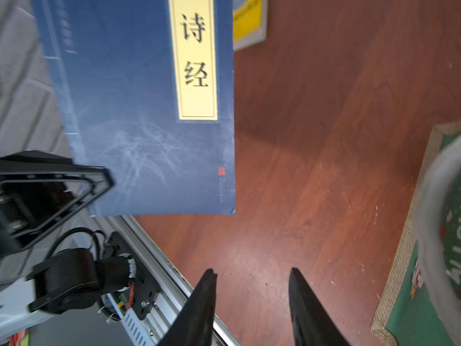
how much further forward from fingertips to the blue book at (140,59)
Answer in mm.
Around 106 mm.
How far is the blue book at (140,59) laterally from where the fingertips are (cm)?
Left: 9.0 cm.
